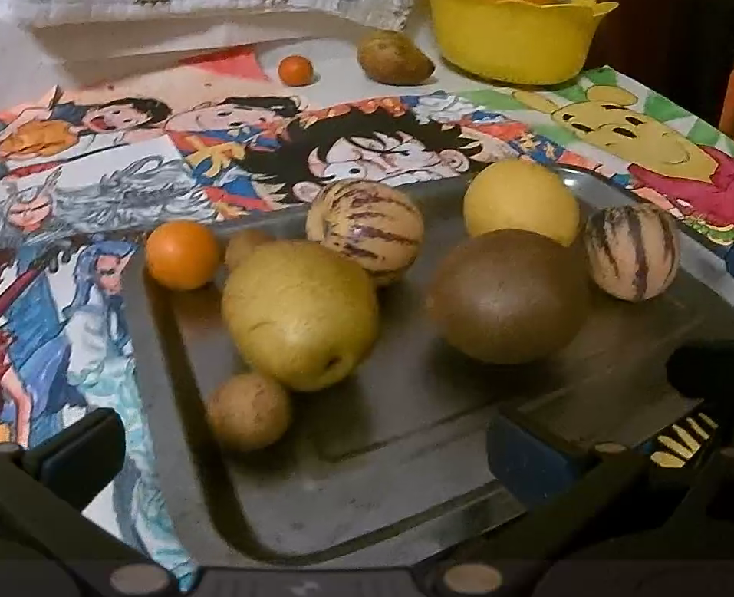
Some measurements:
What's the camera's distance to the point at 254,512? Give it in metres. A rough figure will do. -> 0.17 m from the camera.
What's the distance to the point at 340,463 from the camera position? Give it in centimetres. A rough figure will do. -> It's 19 cm away.
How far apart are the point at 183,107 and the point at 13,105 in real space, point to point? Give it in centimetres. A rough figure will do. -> About 17 cm apart.
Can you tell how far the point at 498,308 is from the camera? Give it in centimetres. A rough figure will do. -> Estimated at 21 cm.
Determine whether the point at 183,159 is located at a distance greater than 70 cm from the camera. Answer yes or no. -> No
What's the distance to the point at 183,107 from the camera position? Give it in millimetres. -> About 466 mm from the camera.
